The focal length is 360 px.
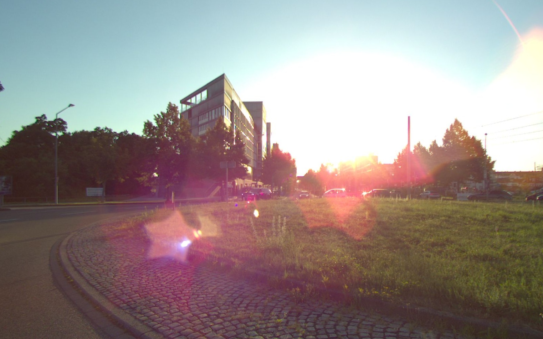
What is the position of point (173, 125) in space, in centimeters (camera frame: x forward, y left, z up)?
(4906, 1346, 586)

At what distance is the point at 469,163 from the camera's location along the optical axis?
2537 inches

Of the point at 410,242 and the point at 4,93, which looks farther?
the point at 4,93

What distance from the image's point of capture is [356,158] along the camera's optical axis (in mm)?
57143

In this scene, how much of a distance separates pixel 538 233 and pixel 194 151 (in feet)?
157

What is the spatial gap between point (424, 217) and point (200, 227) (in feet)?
24.9

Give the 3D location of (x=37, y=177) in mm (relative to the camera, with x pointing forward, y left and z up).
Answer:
(50061, 32958, -1049)

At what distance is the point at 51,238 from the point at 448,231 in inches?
440

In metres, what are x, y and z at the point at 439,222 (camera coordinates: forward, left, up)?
(10.33, -4.88, -1.51)

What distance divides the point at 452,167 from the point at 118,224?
222 feet

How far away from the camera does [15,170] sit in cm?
5083

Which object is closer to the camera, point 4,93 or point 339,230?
point 339,230

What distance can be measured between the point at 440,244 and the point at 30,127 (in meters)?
79.7

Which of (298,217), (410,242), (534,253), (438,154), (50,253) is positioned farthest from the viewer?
(438,154)

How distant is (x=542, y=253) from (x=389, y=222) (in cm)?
510

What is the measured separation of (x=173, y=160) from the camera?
46.9 metres

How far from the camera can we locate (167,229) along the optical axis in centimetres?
1033

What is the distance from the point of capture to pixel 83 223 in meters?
15.1

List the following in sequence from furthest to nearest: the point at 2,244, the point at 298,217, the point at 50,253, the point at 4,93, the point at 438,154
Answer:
the point at 438,154
the point at 4,93
the point at 298,217
the point at 2,244
the point at 50,253

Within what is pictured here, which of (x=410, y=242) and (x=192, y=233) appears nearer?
(x=410, y=242)

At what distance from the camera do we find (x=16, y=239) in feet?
33.8

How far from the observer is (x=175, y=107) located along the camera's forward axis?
2005 inches

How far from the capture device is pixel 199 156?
50002 mm
